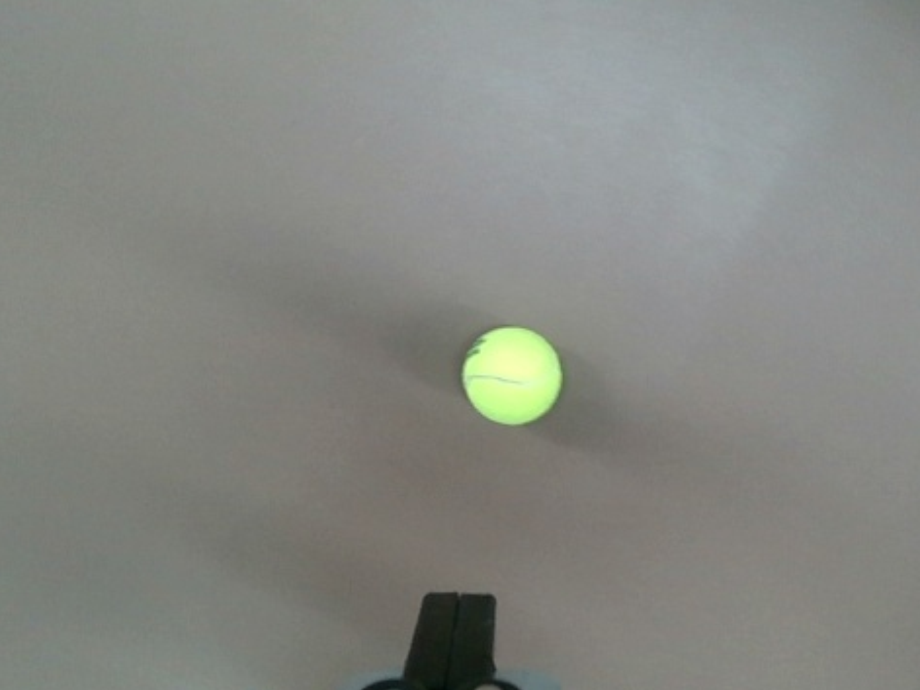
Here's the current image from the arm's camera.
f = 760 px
Could you tell me the width of the ball?
Approx. 6.5 cm
How much distance separates the camera from the ball?
Approx. 47.4 cm
